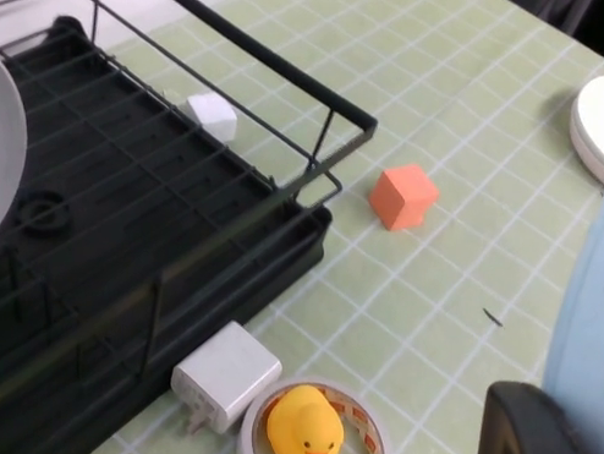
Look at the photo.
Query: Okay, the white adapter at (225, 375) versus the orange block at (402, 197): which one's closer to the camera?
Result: the white adapter
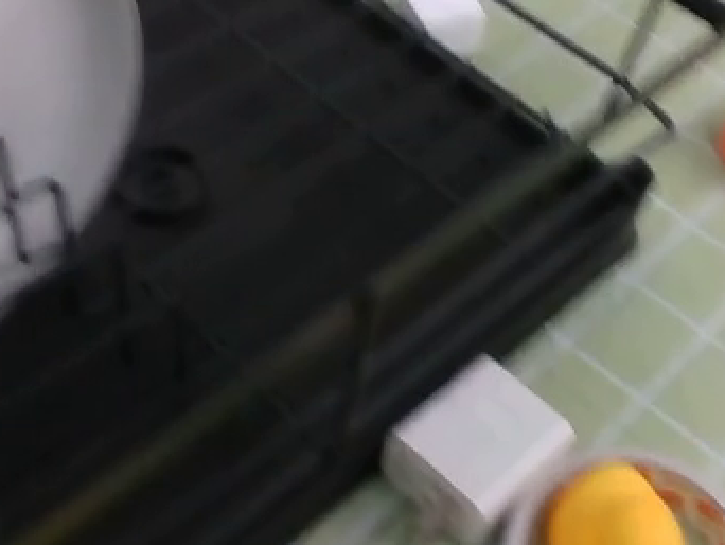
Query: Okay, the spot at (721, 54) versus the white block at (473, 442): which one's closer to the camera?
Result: the white block at (473, 442)
